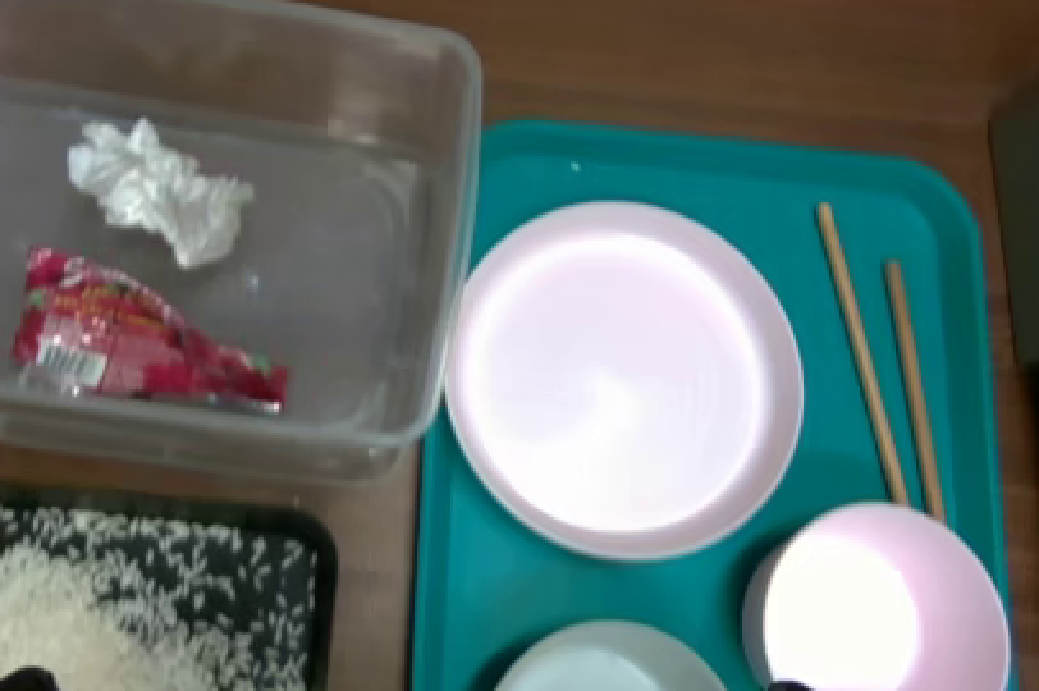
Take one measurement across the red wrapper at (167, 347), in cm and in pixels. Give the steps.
True span ≈ 12.7 cm
Edges: (23, 312), (284, 377)
Apparent span = sqrt((284 - 23)^2 + (377 - 312)^2) = 269 px
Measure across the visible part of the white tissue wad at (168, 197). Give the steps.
True span ≈ 8.5 cm
Edges: (83, 143), (234, 239)
Apparent span = sqrt((234 - 83)^2 + (239 - 143)^2) = 179 px
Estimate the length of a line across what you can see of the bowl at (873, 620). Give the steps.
True span ≈ 12.3 cm
Edges: (763, 561), (1007, 674)
Apparent span = sqrt((1007 - 763)^2 + (674 - 561)^2) = 269 px
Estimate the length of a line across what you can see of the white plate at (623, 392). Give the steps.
True span ≈ 18.3 cm
Edges: (584, 552), (669, 214)
Apparent span = sqrt((669 - 584)^2 + (552 - 214)^2) = 349 px
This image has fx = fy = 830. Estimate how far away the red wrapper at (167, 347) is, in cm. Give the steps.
Depth = focal length * true span / apparent span = 830 * 12.7 / 269 = 39.2 cm
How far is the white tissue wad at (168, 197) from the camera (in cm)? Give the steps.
Depth = focal length * true span / apparent span = 830 * 8.5 / 179 = 39.4 cm
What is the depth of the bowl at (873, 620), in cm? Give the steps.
Depth = focal length * true span / apparent span = 830 * 12.3 / 269 = 38.0 cm
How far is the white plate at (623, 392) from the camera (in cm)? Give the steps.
Depth = focal length * true span / apparent span = 830 * 18.3 / 349 = 43.5 cm
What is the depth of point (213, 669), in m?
0.40
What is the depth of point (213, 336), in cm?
42.7
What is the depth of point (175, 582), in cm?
40.2
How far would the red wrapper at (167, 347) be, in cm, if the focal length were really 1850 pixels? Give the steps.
Depth = focal length * true span / apparent span = 1850 * 12.7 / 269 = 87.3 cm
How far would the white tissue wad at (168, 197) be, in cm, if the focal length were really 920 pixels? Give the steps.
Depth = focal length * true span / apparent span = 920 * 8.5 / 179 = 43.7 cm
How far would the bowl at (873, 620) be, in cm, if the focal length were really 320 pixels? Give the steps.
Depth = focal length * true span / apparent span = 320 * 12.3 / 269 = 14.6 cm
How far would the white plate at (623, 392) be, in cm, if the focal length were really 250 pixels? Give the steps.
Depth = focal length * true span / apparent span = 250 * 18.3 / 349 = 13.1 cm
